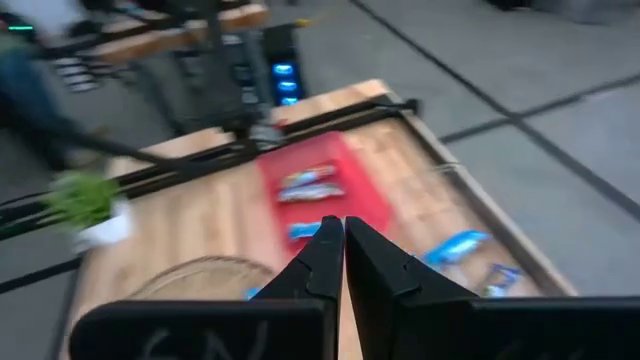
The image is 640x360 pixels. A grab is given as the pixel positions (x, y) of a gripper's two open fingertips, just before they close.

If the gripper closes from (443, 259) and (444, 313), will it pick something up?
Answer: No

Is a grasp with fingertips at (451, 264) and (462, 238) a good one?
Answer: No

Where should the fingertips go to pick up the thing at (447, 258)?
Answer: [[444, 236], [470, 268]]

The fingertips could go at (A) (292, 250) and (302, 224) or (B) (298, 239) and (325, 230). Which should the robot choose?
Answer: A

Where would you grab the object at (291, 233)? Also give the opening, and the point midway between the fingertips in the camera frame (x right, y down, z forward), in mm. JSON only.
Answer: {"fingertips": [[276, 239], [326, 235]], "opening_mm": 90, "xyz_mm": [-29, 108, 586]}

